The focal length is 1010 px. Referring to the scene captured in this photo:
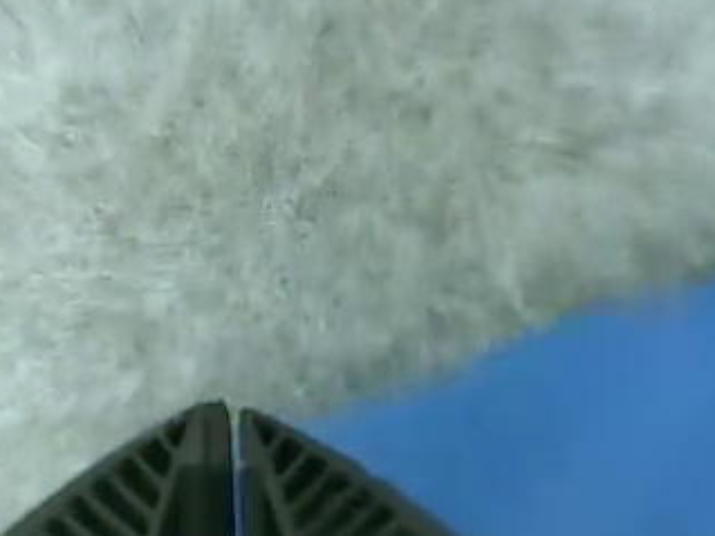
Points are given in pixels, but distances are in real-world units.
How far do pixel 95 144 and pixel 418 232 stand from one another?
0.060 metres

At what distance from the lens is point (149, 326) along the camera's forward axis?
180 mm

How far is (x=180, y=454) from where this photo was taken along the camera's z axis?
4.56 inches

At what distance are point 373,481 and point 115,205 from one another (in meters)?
0.090

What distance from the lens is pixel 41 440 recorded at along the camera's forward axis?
0.583 feet

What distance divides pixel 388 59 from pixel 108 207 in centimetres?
5.8

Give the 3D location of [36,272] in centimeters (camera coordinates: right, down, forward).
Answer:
(-5.7, 0.1, 17.8)

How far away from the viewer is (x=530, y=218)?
0.187m

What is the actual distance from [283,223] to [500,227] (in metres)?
0.040

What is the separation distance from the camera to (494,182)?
0.612 feet

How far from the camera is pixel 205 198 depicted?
0.181 meters

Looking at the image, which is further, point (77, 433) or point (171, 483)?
point (77, 433)

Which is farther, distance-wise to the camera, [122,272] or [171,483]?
[122,272]

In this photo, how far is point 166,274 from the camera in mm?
180

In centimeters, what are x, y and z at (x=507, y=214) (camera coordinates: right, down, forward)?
(2.7, -1.0, 18.7)

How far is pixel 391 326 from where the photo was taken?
0.604 ft

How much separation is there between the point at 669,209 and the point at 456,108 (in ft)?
0.141

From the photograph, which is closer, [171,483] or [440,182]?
[171,483]

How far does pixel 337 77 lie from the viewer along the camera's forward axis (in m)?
0.184

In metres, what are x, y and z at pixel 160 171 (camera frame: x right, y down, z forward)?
(-0.036, -0.017, 0.180)

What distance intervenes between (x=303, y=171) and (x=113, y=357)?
4.8 centimetres
